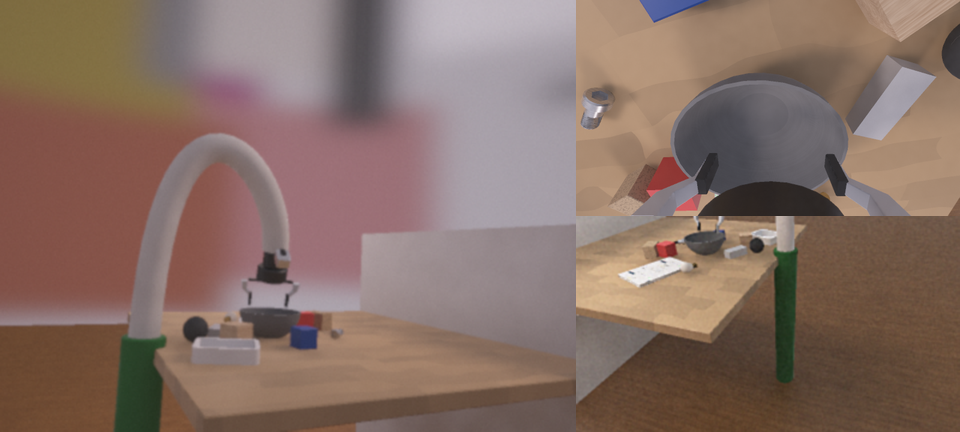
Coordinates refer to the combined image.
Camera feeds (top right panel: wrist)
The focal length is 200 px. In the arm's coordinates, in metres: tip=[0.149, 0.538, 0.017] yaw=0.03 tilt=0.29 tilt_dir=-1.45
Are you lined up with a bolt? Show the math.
Bolt: pixel (595, 106)
Going straight down, the gripper lands at: (770, 106)
Offset right in the image ≈ -0.166 m
Offset up in the image ≈ 0.017 m
Image right, in the arm's axes = (cos(yaw), sin(yaw)) = (cos(0.03), sin(0.03)) = (1.000, 0.030)
Image up, in the arm's axes = (-sin(yaw), cos(yaw)) = (-0.030, 1.000)
Move = offset right · image right + offset up · image up = -0.166 · (1.000, 0.030) + 0.017 · (-0.030, 1.000) = (-0.167, 0.012) m
Target = tip + move = (0.149, 0.538) + (-0.167, 0.012) = (-0.018, 0.550) m
Distance to move = √((-0.167)² + 0.012²) = 0.167 m
Lined up (within 0.02 m)? 0.167 ≥ 0.02, so no
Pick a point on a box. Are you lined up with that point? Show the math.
Box: pixel (633, 191)
Going straight down, the gripper lands at: (770, 106)
Offset right in the image ≈ -0.169 m
Offset up in the image ≈ -0.101 m
Image right, in the arm's axes = (cos(yaw), sin(yaw)) = (cos(0.03), sin(0.03)) = (1.000, 0.030)
Image up, in the arm's axes = (-sin(yaw), cos(yaw)) = (-0.030, 1.000)
Move = offset right · image right + offset up · image up = -0.169 · (1.000, 0.030) + (-0.101) · (-0.030, 1.000) = (-0.166, -0.106) m
Target = tip + move = (0.149, 0.538) + (-0.166, -0.106) = (-0.017, 0.432) m
Distance to move = √((-0.166)² + (-0.106)²) = 0.197 m
Lined up (within 0.02 m)? 0.197 ≥ 0.02, so no
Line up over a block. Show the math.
Block: pixel (888, 97)
Going straight down, the gripper lands at: (770, 106)
Offset right in the image ≈ 0.109 m
Offset up in the image ≈ 0.025 m
Image right, in the arm's axes = (cos(yaw), sin(yaw)) = (cos(0.03), sin(0.03)) = (1.000, 0.030)
Image up, in the arm's axes = (-sin(yaw), cos(yaw)) = (-0.030, 1.000)
Move = offset right · image right + offset up · image up = 0.109 · (1.000, 0.030) + 0.025 · (-0.030, 1.000) = (0.108, 0.028) m
Target = tip + move = (0.149, 0.538) + (0.108, 0.028) = (0.257, 0.566) m
Distance to move = √(0.108² + 0.028²) = 0.112 m
Lined up before the move (within 0.02 m)? 0.112 ≥ 0.02, so no
